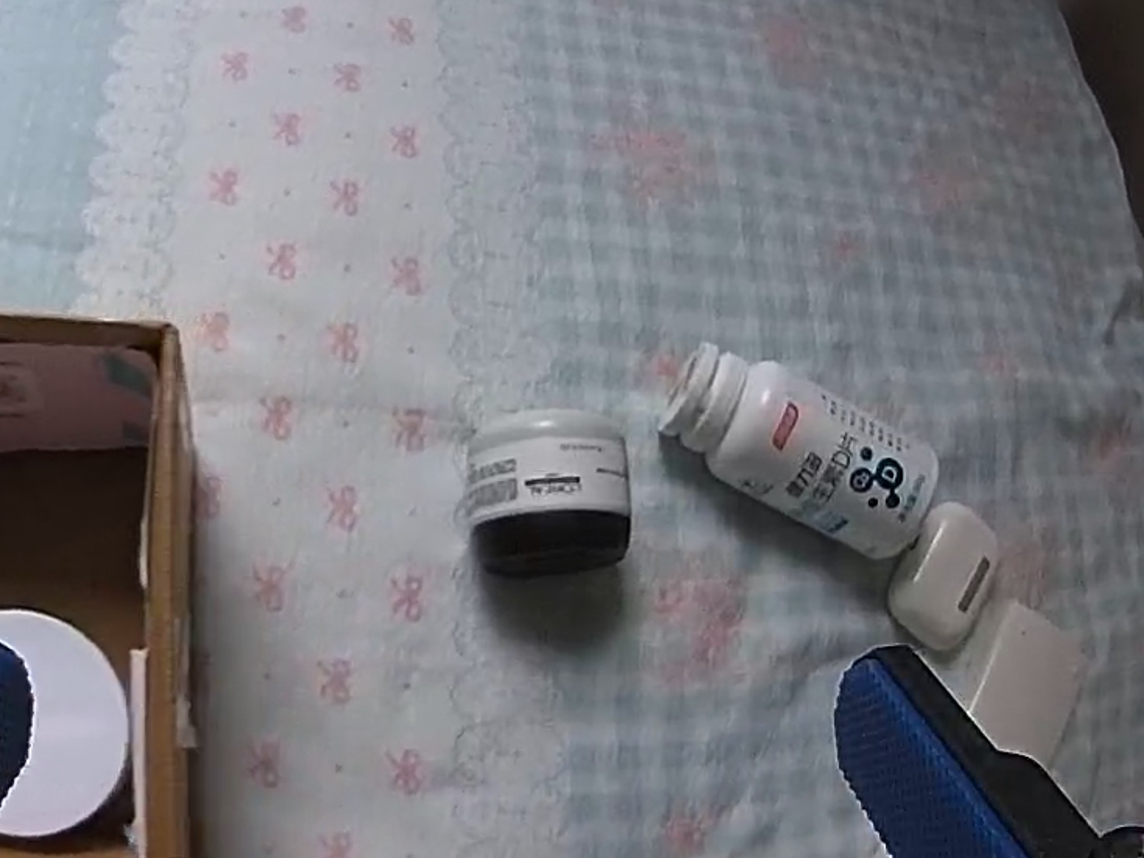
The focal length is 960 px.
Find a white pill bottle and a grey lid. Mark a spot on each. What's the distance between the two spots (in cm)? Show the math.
White pill bottle: at (813, 471), depth ≈ 33.5 cm
Grey lid: at (547, 427), depth ≈ 31.4 cm
Difference across the image ≈ 10.5 cm
Depth difference = 33.5 - 31.4 = 2.1 cm
Total distance = √(difference across the image² + depth difference²) = √(10.5² + 2.1²) = 10.7 cm
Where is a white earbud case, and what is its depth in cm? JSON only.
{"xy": [945, 580], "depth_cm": 35.1}
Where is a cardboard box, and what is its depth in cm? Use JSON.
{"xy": [167, 670], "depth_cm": 22.3}
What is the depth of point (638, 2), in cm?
44.7
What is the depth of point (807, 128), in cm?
43.8
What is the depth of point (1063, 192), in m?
0.47
